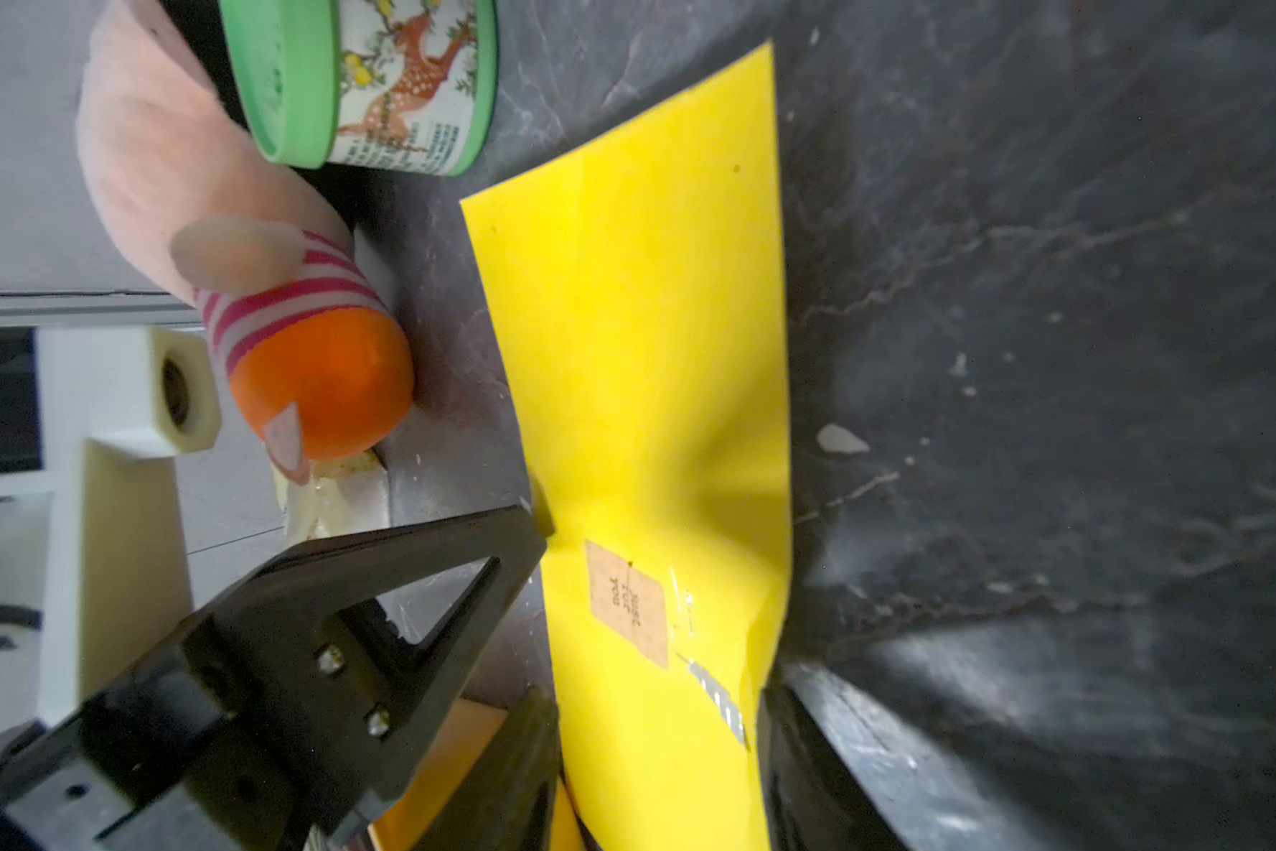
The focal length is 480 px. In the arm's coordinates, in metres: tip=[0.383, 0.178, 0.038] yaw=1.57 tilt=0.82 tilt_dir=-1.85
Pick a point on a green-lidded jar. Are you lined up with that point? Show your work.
Green-lidded jar: at (366, 82)
Going straight down, the gripper lands at: (744, 648)
Error right in the picture ≈ -0.093 m
Error up in the picture ≈ 0.121 m
Picture right, in the arm's axes = (cos(yaw), sin(yaw)) = (cos(1.57), sin(1.57)) = (0.001, 1.000)
Picture up, in the arm's axes = (-sin(yaw), cos(yaw)) = (-1.000, 0.001)
Move = error right × picture right + error up × picture up = -0.093 × (0.001, 1.000) + 0.121 × (-1.000, 0.001) = (-0.121, -0.093) m
New position = tip + move = (0.383, 0.178) + (-0.121, -0.093) = (0.262, 0.085) m
Length of the move = √((-0.121)² + (-0.093)²) = 0.153 m
Lined up (within 0.02 m)? 0.153 ≥ 0.02, so no
